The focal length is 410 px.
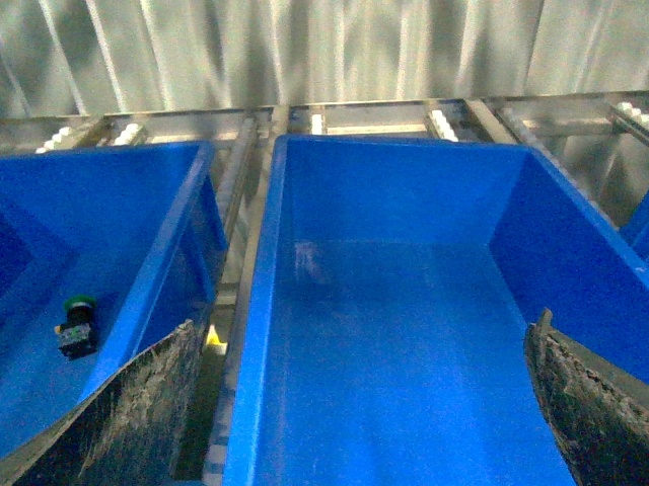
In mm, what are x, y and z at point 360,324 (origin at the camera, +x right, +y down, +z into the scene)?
(47, 101, 533)

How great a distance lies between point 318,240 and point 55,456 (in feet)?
1.978

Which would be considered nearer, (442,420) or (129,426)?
(129,426)

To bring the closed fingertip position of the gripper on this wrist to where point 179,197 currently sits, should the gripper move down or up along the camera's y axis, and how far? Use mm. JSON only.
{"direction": "up", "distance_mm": 80}

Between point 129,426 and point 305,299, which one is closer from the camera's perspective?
point 129,426

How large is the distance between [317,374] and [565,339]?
1.343 ft

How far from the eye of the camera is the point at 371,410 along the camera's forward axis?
0.437 m

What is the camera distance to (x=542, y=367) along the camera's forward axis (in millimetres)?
90

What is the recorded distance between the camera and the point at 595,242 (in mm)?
424

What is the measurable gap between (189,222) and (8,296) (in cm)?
32.1

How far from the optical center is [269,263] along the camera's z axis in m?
0.365

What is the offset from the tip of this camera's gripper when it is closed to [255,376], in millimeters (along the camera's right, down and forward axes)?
(-54, 63, 169)

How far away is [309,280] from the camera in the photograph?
59.5 centimetres

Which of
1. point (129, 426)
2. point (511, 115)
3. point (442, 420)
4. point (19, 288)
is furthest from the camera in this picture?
point (511, 115)

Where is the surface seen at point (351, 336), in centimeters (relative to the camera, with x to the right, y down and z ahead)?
(3.4, 11.4, 51.7)

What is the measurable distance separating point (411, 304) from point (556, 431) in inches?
18.87

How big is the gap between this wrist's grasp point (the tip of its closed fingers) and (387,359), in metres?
0.410

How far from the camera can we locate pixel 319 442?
408 mm

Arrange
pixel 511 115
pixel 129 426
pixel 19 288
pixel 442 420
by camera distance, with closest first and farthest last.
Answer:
1. pixel 129 426
2. pixel 442 420
3. pixel 19 288
4. pixel 511 115

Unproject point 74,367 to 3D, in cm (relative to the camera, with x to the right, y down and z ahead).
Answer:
(-29.5, 14.1, 47.2)

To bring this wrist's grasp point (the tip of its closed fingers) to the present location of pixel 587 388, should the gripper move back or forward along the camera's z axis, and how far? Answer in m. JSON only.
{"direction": "back", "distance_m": 0.022}

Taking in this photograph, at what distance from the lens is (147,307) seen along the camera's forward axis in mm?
328

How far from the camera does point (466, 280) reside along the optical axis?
59.9 centimetres

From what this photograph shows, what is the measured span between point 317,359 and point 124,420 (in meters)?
0.429

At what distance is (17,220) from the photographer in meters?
0.598

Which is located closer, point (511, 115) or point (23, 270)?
point (23, 270)
